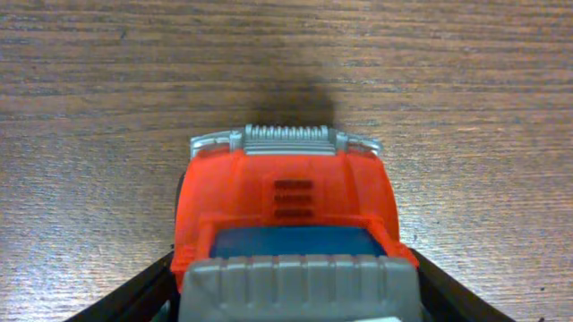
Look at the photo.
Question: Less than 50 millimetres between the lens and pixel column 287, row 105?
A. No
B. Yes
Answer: A

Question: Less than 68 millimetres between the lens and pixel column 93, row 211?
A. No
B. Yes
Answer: A

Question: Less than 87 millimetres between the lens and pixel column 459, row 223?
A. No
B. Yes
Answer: A

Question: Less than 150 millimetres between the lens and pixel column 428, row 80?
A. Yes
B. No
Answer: A

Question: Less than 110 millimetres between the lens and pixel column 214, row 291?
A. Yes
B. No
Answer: A

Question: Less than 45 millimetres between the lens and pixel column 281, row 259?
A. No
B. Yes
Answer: A

